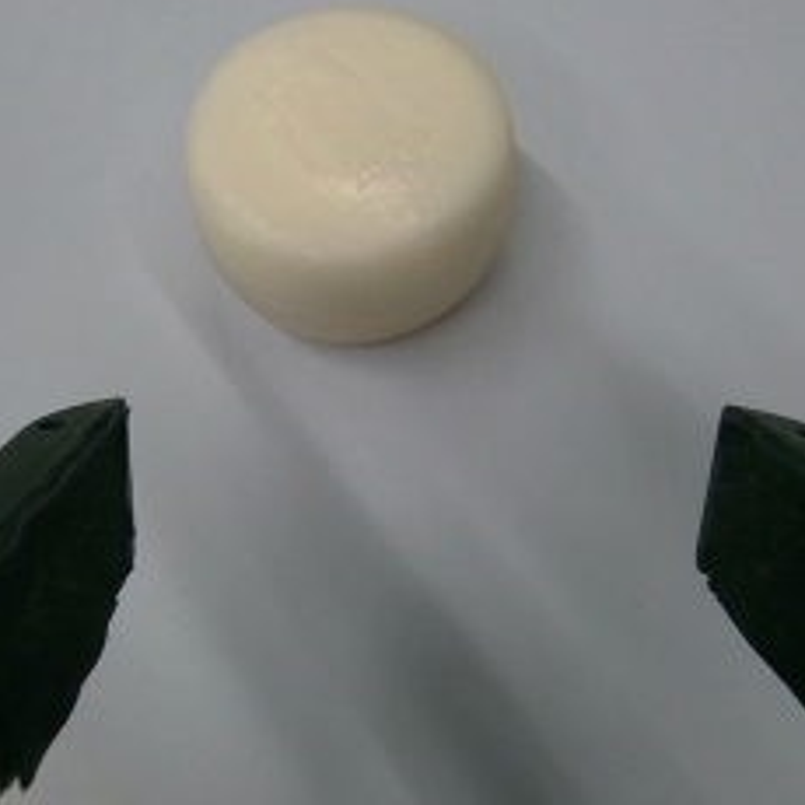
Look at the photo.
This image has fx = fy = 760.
The round cream soap bar is approximately 6.2 cm in width.
